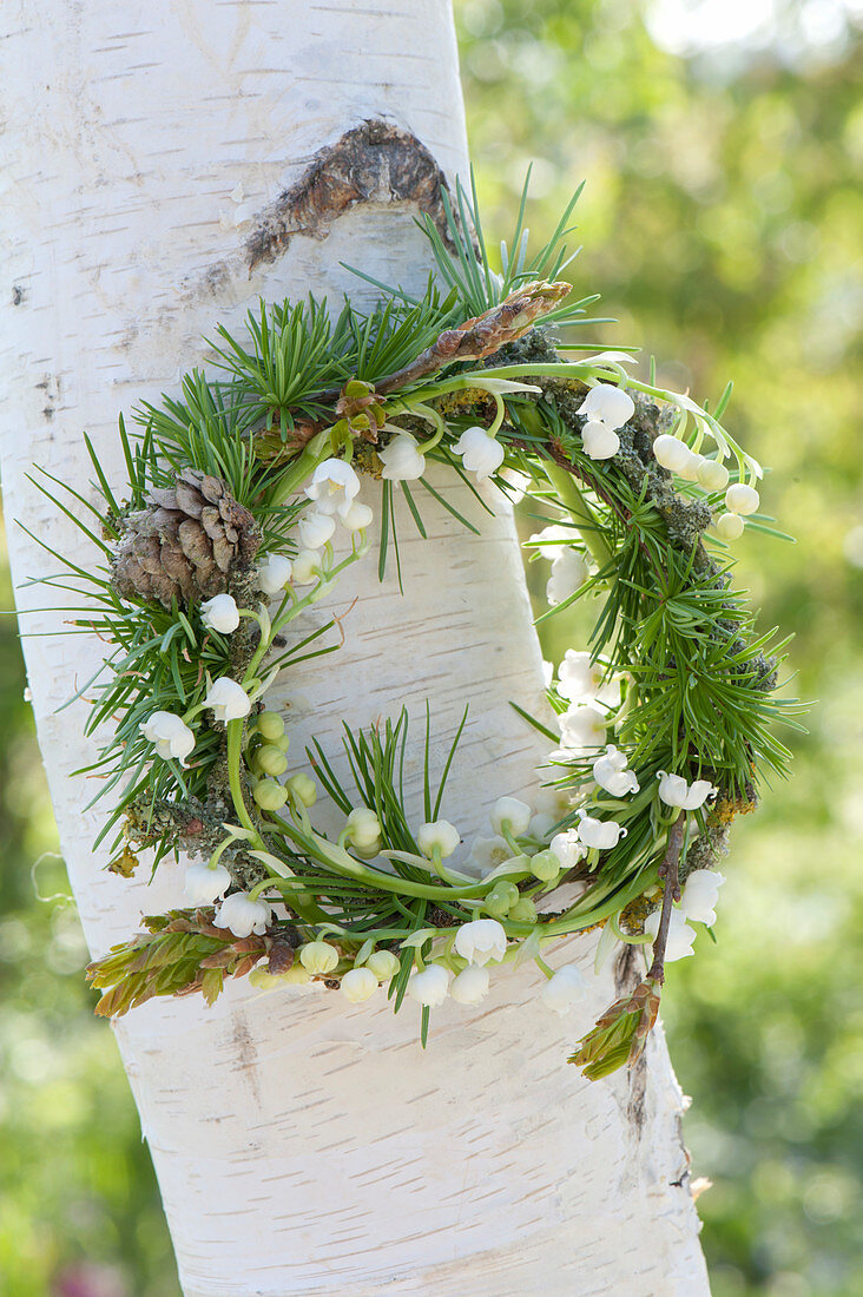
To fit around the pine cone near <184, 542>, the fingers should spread 3 cm.
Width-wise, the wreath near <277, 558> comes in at 13 cm.
